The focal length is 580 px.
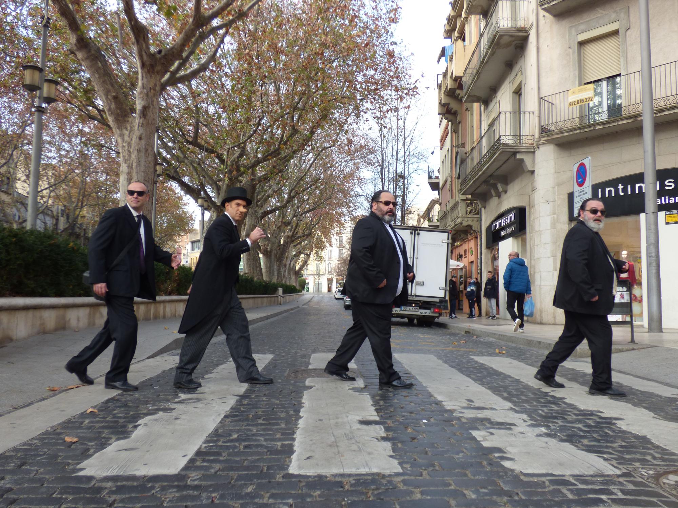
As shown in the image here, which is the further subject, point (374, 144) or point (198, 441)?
point (374, 144)

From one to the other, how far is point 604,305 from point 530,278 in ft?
42.8

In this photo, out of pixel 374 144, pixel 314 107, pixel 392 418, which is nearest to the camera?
pixel 392 418

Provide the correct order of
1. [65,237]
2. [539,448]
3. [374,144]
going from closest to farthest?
1. [539,448]
2. [65,237]
3. [374,144]

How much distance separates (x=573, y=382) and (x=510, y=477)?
3.53 m

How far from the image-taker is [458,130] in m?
31.9

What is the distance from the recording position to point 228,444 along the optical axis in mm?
3477

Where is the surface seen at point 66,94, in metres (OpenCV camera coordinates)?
(-9.12, -5.33, 19.23)

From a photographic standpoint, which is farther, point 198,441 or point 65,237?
point 65,237

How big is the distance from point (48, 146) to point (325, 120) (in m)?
12.3

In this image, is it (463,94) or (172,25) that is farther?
(463,94)

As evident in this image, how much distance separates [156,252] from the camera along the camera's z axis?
556cm

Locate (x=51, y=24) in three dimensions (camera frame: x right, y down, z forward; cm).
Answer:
(-786, -628, 1571)

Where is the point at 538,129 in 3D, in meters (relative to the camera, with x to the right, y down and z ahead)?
(5.96, -3.74, 17.20)

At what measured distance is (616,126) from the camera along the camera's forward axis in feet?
48.6

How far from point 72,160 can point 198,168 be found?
18.3 ft

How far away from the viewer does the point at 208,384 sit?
218 inches

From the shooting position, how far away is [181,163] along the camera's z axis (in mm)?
24297

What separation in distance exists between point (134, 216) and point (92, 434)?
7.44 ft

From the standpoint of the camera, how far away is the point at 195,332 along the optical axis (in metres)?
5.25

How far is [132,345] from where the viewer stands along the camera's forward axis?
507cm

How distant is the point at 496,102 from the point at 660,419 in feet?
62.3

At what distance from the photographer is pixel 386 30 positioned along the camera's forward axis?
2027 centimetres
